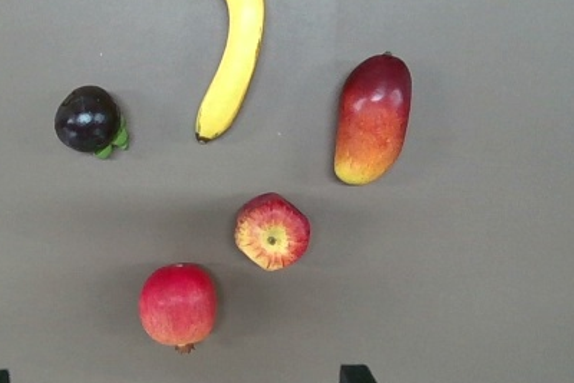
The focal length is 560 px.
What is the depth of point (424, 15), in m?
0.524
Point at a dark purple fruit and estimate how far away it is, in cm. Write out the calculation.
Location: (91, 119)
Edge pixels: (73, 149), (103, 89)
Span in the image = sqrt((103 - 73)^2 + (149 - 89)^2) = 67 px
Real span ≈ 6.2 cm
Distance from the camera = focal length * real span / span in the image = 560 * 6.2 / 67 = 51.8 cm
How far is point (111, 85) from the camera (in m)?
0.549
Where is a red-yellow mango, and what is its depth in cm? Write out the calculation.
Location: (375, 119)
Edge pixels: (367, 184), (379, 54)
Span in the image = sqrt((379 - 367)^2 + (184 - 54)^2) = 131 px
Real span ≈ 11.7 cm
Distance from the camera = focal length * real span / span in the image = 560 * 11.7 / 131 = 50.0 cm
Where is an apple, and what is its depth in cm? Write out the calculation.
Location: (274, 230)
Edge pixels: (243, 207), (300, 257)
Span in the image = sqrt((300 - 243)^2 + (257 - 207)^2) = 76 px
Real span ≈ 6.9 cm
Distance from the camera = focal length * real span / span in the image = 560 * 6.9 / 76 = 50.8 cm
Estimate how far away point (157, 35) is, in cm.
53.9
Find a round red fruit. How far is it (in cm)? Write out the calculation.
Location: (178, 306)
Edge pixels: (177, 264), (177, 347)
Span in the image = 347 - 264 = 83 px
Real span ≈ 7.8 cm
Distance from the camera = focal length * real span / span in the image = 560 * 7.8 / 83 = 52.6 cm
